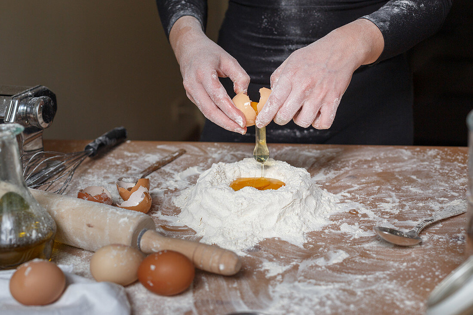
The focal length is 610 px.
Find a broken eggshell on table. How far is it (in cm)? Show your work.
Pixel: (95, 194)
Edges: (77, 192), (111, 197)
Size in pixels = √((111 - 77)² + (197 - 192)²) = 34 px
Real size ≈ 4.4 cm
Distance = focal length · real size / size in pixels = 610 · 4.4 / 34 = 78.9 cm
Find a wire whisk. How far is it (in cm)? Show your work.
Pixel: (63, 163)
Edges: (24, 180), (126, 134)
Size in pixels = √((126 - 24)² + (180 - 134)²) = 112 px
Real size ≈ 16.9 cm
Distance = focal length · real size / size in pixels = 610 · 16.9 / 112 = 92.0 cm
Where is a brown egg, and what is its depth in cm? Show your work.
Pixel: (166, 273)
Edges: (138, 272), (195, 273)
Size in pixels = √((195 - 138)² + (273 - 272)²) = 57 px
Real size ≈ 5.5 cm
Distance = focal length · real size / size in pixels = 610 · 5.5 / 57 = 58.9 cm
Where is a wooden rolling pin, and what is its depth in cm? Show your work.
Pixel: (126, 231)
Edges: (29, 191), (240, 266)
Size in pixels = √((240 - 29)² + (266 - 191)²) = 224 px
Real size ≈ 24.1 cm
Distance = focal length · real size / size in pixels = 610 · 24.1 / 224 = 65.6 cm
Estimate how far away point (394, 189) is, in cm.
85.5
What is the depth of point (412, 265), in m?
0.648
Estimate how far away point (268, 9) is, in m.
1.043
